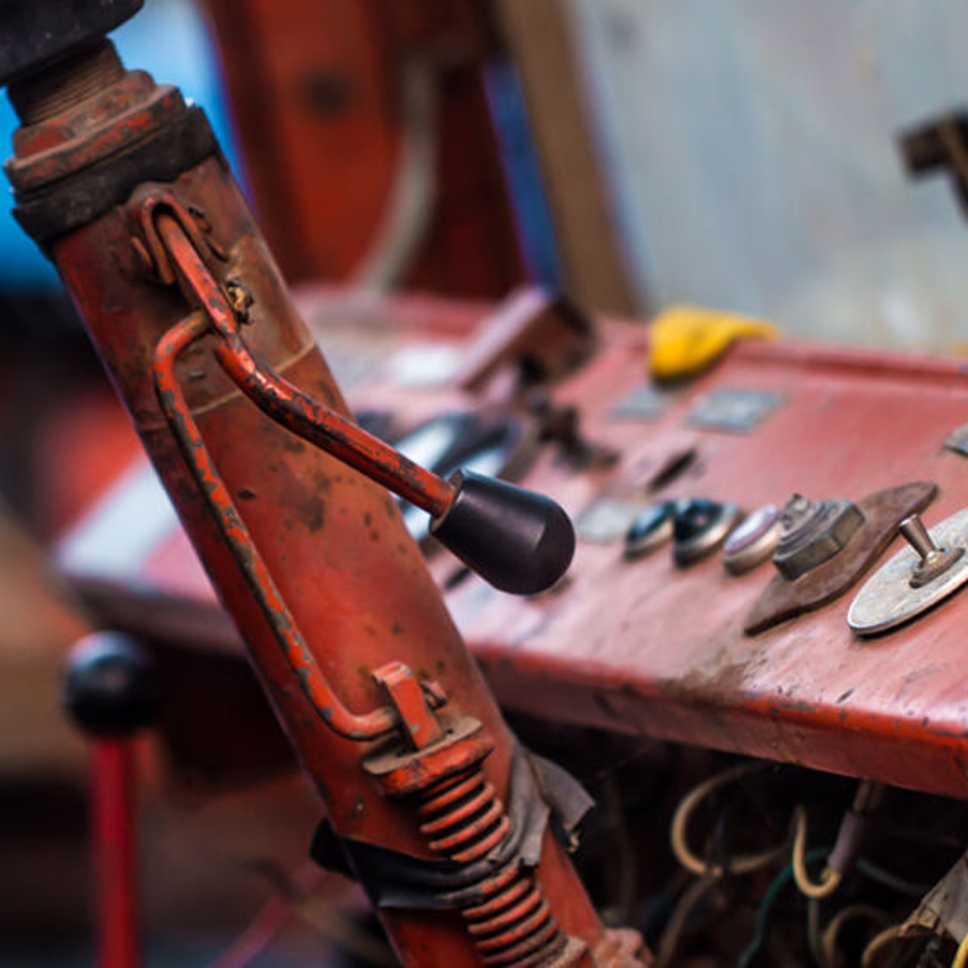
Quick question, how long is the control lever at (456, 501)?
approximately 172 millimeters
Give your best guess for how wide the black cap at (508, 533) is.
approximately 30 millimeters
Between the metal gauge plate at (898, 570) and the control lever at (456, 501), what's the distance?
approximately 163 millimeters
